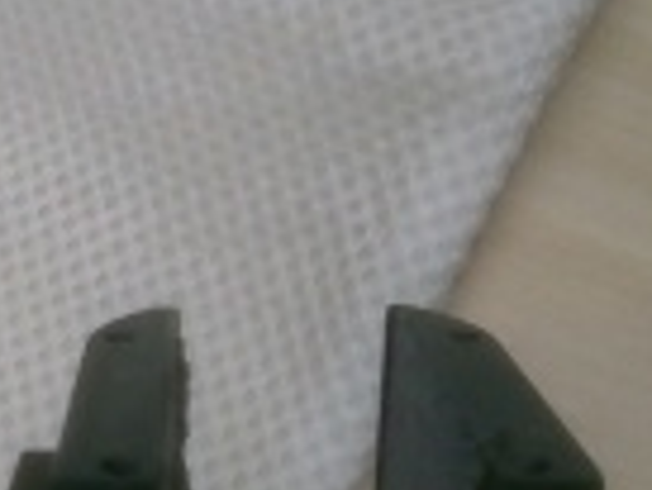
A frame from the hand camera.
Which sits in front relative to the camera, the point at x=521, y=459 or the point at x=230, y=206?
The point at x=521, y=459
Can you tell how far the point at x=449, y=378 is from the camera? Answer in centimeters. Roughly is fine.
Roughly 9 cm
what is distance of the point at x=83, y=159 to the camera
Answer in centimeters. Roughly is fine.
Roughly 18 cm
